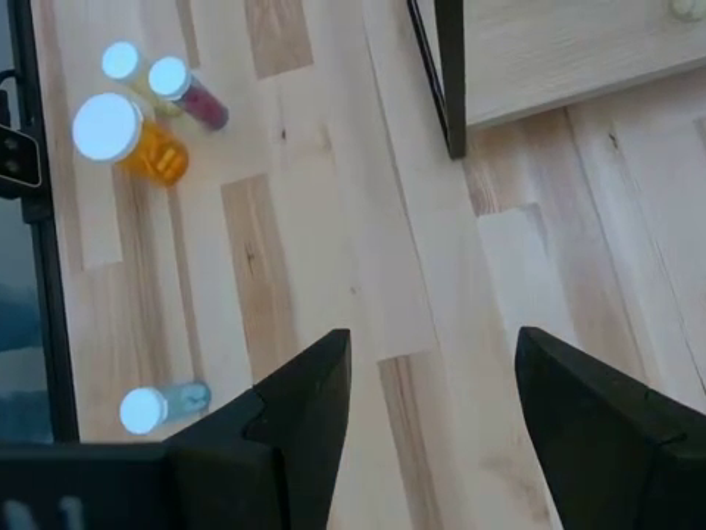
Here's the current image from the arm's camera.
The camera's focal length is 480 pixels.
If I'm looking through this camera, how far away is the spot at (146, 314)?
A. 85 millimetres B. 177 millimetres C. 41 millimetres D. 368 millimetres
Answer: D.
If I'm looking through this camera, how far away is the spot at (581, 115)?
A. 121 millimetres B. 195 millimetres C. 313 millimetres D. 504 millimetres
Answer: C.
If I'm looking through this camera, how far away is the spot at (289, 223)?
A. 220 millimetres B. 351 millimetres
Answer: B.
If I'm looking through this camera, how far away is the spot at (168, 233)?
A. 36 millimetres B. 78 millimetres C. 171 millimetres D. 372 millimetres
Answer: D.
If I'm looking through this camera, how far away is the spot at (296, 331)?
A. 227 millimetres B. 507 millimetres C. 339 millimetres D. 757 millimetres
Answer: C.
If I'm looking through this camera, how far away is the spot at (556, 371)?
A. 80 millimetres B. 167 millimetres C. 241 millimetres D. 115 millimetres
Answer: A.
